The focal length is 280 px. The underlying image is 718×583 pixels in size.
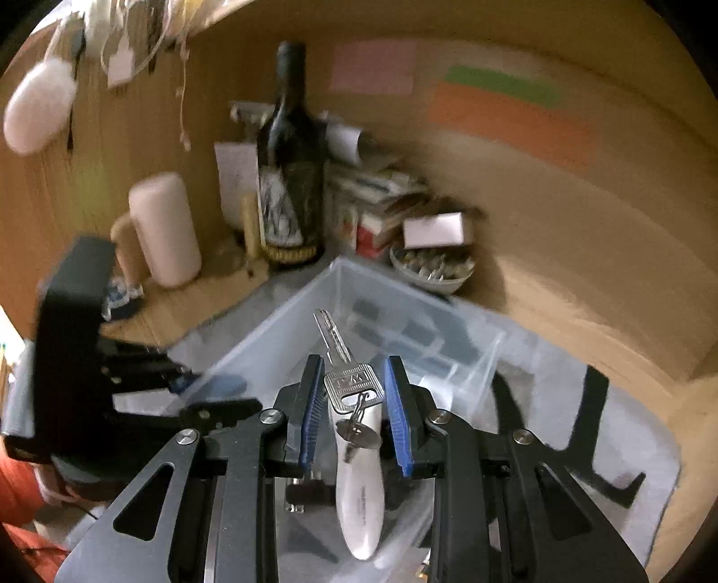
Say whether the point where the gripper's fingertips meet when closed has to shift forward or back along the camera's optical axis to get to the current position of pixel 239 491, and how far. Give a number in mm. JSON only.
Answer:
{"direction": "back", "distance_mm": 82}

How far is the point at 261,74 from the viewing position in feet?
1.054

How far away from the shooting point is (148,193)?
24.8 cm

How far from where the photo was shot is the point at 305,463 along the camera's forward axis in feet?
0.216

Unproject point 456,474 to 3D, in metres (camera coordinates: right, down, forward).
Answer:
(0.025, 0.043, 0.053)

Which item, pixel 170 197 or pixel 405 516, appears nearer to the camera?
pixel 405 516

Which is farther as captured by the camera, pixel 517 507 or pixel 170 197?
pixel 170 197

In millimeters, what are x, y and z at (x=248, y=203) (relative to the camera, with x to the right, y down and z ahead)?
(-142, -129, 349)

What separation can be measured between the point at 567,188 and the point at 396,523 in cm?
37.0

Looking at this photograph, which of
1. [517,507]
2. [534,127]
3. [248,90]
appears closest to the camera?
[517,507]

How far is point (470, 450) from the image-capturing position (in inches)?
2.38

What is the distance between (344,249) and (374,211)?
0.067m

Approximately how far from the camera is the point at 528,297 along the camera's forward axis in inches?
12.82

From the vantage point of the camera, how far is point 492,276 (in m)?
0.352

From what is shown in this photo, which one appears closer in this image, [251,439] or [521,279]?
[251,439]

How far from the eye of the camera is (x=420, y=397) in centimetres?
9.1

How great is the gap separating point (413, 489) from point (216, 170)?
0.472 meters

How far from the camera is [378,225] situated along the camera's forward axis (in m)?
0.312

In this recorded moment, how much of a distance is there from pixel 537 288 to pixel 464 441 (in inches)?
13.12

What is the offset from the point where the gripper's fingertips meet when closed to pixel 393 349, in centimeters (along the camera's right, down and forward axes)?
(4.0, 1.5, 14.3)

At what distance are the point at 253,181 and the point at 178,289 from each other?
188 millimetres

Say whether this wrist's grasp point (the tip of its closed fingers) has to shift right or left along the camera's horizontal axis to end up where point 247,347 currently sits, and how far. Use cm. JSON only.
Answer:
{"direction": "left", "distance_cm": 7.4}

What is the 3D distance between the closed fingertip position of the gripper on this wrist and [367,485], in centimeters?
9.1

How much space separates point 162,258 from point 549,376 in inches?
19.66

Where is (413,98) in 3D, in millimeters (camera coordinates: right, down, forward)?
(83, -266, 296)

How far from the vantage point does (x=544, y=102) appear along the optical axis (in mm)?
194

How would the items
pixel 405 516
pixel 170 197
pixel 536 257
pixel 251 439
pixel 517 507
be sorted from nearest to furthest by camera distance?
pixel 517 507, pixel 251 439, pixel 405 516, pixel 170 197, pixel 536 257
